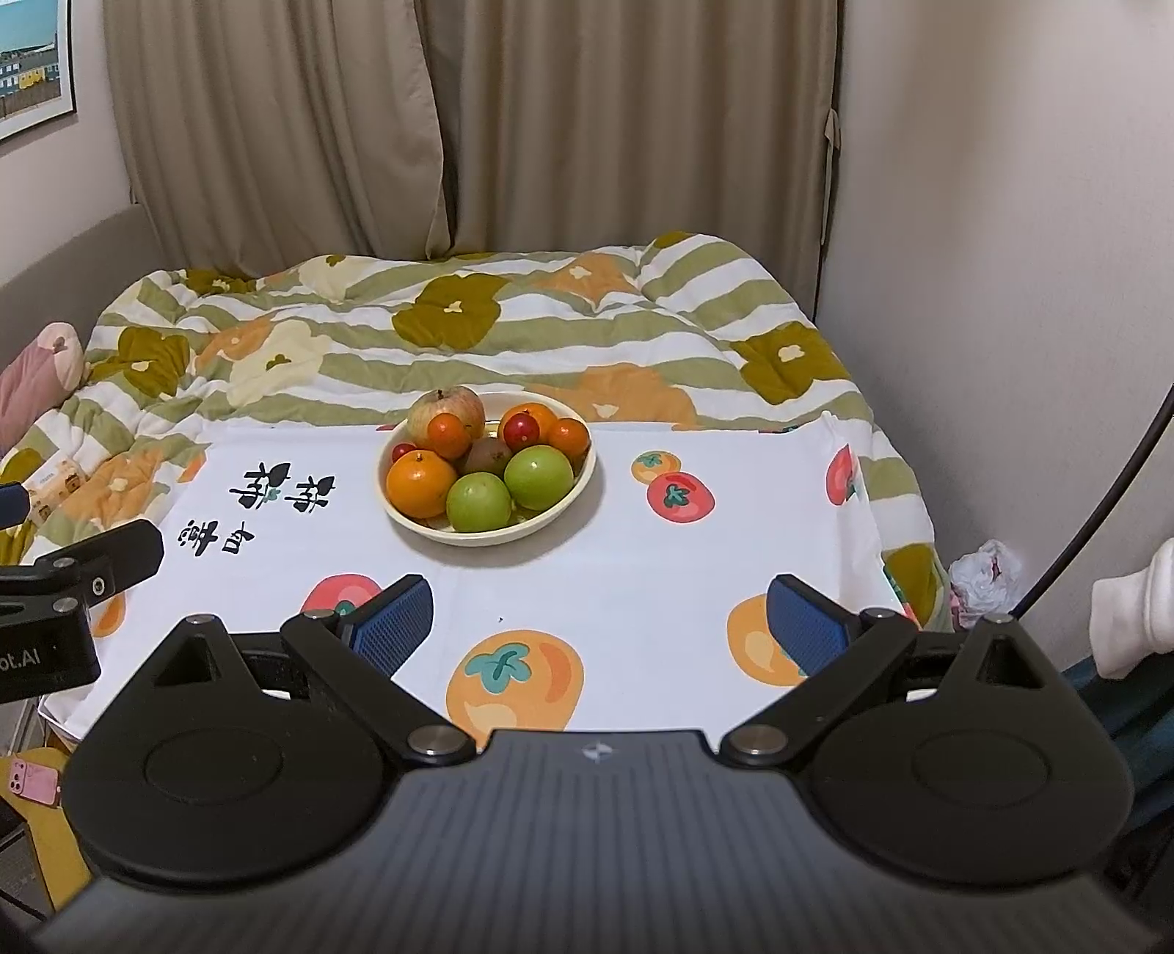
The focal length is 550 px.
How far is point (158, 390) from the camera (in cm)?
94.0
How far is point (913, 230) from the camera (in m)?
0.945
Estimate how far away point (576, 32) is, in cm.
109.3
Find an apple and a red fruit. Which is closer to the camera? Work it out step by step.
Apple: pixel (540, 475), depth ≈ 43.6 cm
Red fruit: pixel (679, 498), depth ≈ 48.2 cm
Comparison: 43.6 < 48.2
Closer to the camera: apple
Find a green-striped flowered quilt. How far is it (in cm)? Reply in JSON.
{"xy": [679, 329], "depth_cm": 100.1}
